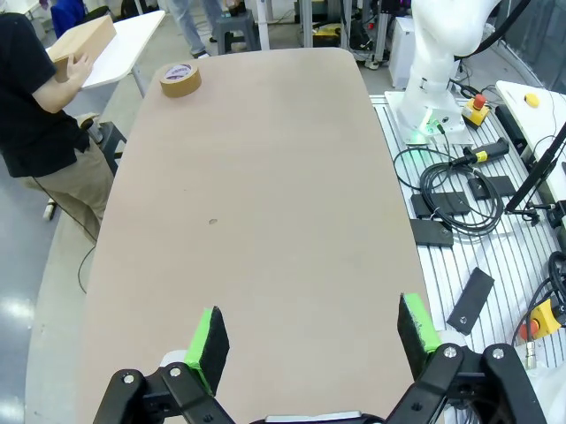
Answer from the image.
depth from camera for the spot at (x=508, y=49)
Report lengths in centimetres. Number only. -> 266.7
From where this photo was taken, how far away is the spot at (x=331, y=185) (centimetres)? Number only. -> 60.2
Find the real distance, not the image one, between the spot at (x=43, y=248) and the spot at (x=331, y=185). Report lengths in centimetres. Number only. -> 188.8
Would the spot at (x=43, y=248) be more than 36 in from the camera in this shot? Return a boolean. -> True
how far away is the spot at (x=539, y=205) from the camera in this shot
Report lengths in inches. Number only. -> 25.3
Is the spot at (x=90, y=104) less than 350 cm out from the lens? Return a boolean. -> True
